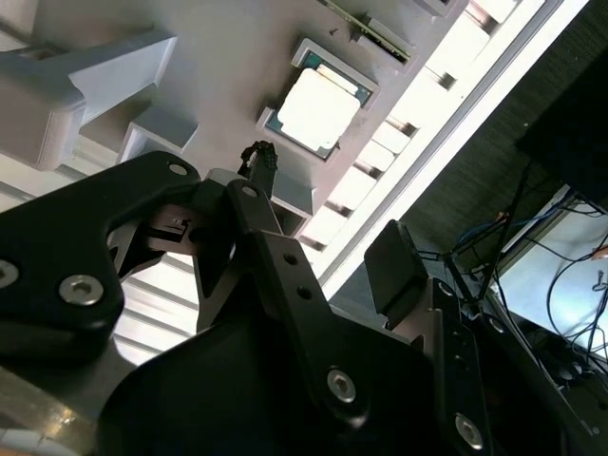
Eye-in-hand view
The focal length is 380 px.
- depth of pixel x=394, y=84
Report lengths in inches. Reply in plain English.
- About 9.7 inches.
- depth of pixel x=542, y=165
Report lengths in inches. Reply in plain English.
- About 41.1 inches.
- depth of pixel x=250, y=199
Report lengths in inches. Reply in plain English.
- About 4.4 inches.
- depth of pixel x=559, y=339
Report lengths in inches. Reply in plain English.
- About 60.8 inches.
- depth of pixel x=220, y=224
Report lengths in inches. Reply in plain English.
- About 4.3 inches.
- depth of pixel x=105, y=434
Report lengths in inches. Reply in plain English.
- About 2.0 inches.
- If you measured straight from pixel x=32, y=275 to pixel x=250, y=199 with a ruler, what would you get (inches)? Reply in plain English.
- Close to 2.4 inches.
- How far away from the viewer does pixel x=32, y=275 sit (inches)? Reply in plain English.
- About 2.4 inches from the camera.
